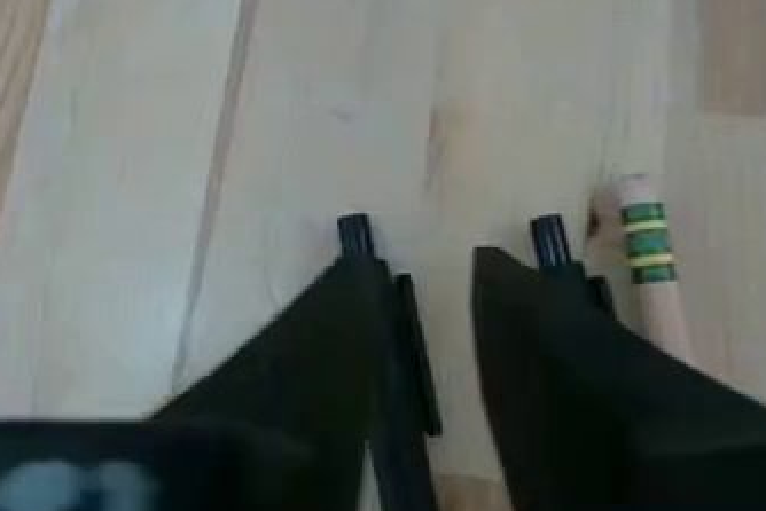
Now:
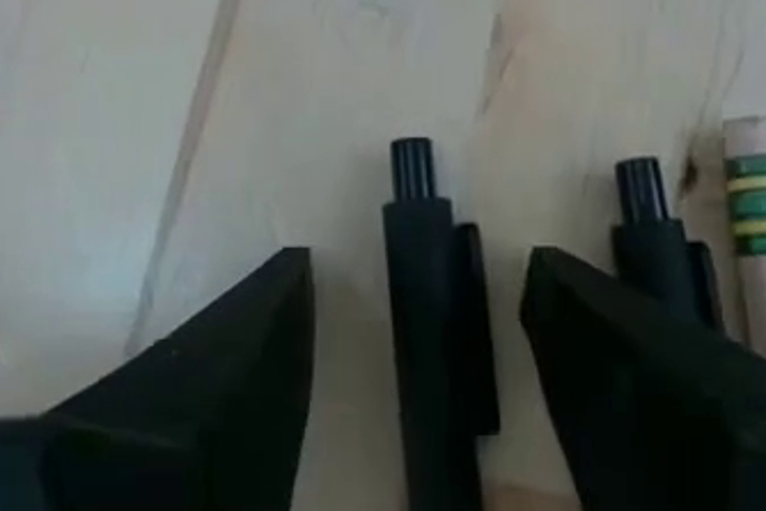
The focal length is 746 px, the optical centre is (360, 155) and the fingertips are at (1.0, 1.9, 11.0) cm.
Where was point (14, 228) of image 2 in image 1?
[79, 311]
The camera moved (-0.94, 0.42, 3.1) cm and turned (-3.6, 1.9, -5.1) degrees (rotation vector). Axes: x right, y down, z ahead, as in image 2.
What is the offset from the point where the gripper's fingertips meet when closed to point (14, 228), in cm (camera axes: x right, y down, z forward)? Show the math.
Same point in image 1: (79, 311)
Lens distortion: small
Without the rotation = (79, 311) rotated by (3.6, -1.9, 5.1) degrees = (43, 238)
Disparity in x = 43 - 14 = 29 px
Pixels from centre = 43 - 360 = -317 px
Depth = (focal length * move right - pixels from centre * move ahead) / disparity = (746 * (-0.94) - (-317) * 3.1) / 29 = (-701.24 - (-982.7)) / 29 = 281.46 / 29 = 9.7 cm
Right of the camera = (x - centre x) * depth / focal length = (14 - 360) * 9.7 / 746 = -4.5 cm
Down from the camera = (y - centre y) * depth / focal length = (228 - 155) * 9.7 / 746 = 0.9 cm
Offset = (right, down, depth) - fingertips = (-4.5, 0.9, 9.7) - (1.0, 1.9, 11.0) = (-5.5, -1.0, -1.3) cm
Would closing now pinch that exact spot? no
